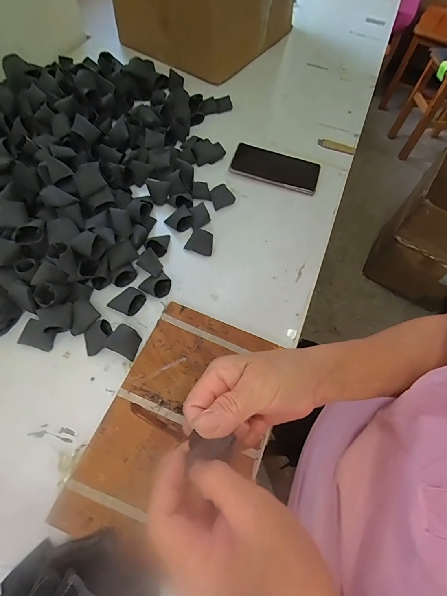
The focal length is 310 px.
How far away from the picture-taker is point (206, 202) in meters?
0.54

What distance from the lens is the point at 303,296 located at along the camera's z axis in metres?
0.47

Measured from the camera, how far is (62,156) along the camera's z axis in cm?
48.3

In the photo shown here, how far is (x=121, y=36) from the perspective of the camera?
0.77m

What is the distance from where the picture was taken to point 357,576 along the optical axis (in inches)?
9.98

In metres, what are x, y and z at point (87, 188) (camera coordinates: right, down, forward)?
(-0.200, -0.161, 0.463)

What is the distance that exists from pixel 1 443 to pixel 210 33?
0.82 m

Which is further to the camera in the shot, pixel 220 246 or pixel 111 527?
pixel 220 246

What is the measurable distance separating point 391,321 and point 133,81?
3.891 feet

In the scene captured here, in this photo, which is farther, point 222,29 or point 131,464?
point 222,29

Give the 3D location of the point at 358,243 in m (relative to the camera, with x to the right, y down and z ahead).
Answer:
(0.658, -0.265, 1.532)

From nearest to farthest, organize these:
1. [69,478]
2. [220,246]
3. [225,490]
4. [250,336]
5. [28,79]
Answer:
[225,490] < [69,478] < [250,336] < [220,246] < [28,79]

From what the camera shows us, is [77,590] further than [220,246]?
No

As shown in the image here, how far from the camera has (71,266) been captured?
0.40 metres

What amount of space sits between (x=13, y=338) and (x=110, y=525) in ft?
0.83

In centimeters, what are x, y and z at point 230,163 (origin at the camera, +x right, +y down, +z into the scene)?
(1.3, -24.9, 58.1)

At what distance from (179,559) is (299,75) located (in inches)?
37.22

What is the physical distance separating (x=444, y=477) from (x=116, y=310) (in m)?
0.39

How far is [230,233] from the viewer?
51.2 centimetres

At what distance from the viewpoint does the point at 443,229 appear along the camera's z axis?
3.418 ft

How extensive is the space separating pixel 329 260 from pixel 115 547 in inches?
55.49

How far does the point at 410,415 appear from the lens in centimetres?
27.4

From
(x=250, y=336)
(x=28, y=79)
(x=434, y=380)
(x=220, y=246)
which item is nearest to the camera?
(x=434, y=380)
